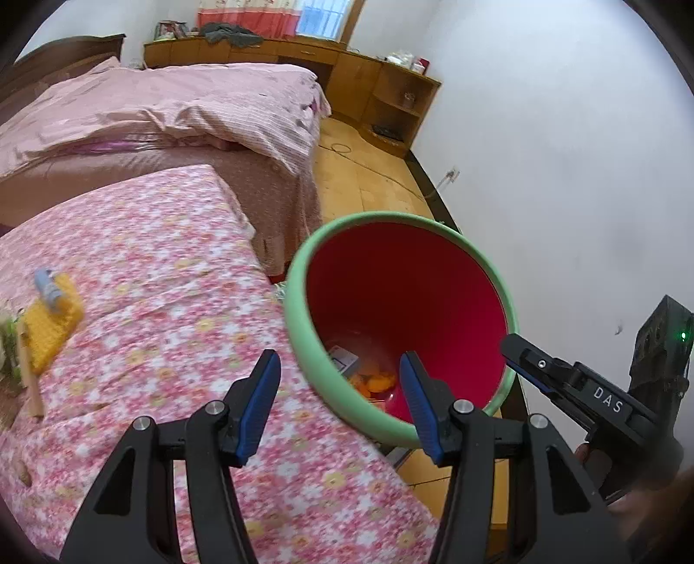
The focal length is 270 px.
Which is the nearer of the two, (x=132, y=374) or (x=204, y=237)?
(x=132, y=374)

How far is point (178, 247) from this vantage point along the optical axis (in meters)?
0.210

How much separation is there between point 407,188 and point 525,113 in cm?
103.3

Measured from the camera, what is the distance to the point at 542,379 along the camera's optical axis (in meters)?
0.134

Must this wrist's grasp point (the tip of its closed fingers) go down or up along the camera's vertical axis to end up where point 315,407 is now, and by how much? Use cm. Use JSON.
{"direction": "down", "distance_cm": 4.4}

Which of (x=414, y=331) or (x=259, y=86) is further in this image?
(x=259, y=86)

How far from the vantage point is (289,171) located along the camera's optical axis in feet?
1.897

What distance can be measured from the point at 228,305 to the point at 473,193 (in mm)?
1419

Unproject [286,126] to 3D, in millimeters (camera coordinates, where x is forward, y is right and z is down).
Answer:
(555, -138, -390)

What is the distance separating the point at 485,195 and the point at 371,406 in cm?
134.5

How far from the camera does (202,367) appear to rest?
0.510 ft

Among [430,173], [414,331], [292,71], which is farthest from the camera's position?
[430,173]

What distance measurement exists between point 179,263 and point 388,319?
0.309 metres

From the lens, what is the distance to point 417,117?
6.259 ft

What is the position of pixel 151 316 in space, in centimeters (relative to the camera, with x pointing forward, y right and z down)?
(16.3, -14.5, 2.2)

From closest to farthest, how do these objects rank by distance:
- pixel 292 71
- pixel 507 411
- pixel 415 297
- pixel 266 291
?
pixel 266 291 < pixel 415 297 < pixel 507 411 < pixel 292 71

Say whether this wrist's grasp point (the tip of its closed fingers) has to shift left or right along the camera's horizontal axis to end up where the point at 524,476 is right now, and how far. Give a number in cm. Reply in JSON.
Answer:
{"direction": "right", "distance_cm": 5.1}

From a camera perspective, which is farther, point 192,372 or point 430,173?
point 430,173

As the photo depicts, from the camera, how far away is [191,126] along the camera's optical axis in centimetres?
47.9

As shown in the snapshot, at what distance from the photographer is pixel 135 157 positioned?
48.0 centimetres

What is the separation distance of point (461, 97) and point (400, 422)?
196.5cm

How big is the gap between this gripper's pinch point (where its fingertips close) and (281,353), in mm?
67

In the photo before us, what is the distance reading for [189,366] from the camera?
6.00 inches

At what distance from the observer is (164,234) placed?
8.44 inches

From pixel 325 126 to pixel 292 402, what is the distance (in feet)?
8.410

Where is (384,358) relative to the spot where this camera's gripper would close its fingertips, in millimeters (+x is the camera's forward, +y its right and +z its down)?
(318, 72, 89)

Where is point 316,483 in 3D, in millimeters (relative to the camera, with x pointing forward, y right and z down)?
(129, -16, 119)
